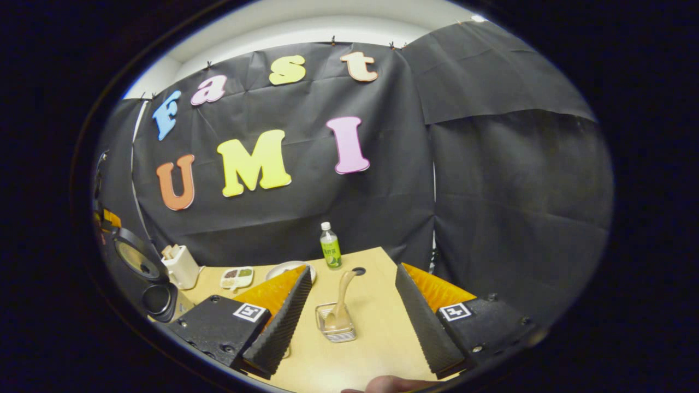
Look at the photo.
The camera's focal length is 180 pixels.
1. Depth-wise, the surface at column 266, row 177 or the wooden spoon at column 343, row 297: which comes first?
[A] the wooden spoon at column 343, row 297
[B] the surface at column 266, row 177
A
2. Which is more close to camera, the bottle at column 330, row 246 or the wooden table at column 377, row 327?
[A] the wooden table
[B] the bottle
A
3. camera to the surface at column 463, row 255 distance pls
[A] 53.3 in
[B] 28.8 in
B
4. Need to know if the surface at column 494, row 183 is further from the camera than the surface at column 251, row 259.
[A] No
[B] Yes
A
5. I need to know which is nearer the camera, the surface at column 436, row 129 or the surface at column 210, row 207.
[A] the surface at column 436, row 129
[B] the surface at column 210, row 207
B
6. Estimate depth: the surface at column 297, row 93.
[A] 27.9 in
[B] 59.4 in
[C] 126.3 in
A
7. Estimate, in the real 3D scene, the distance from the bottle at column 330, row 246 to the wooden table at column 377, row 327.
[A] 37.3 in
[B] 22.7 in
[C] 13.9 in
[D] 61.1 in
C
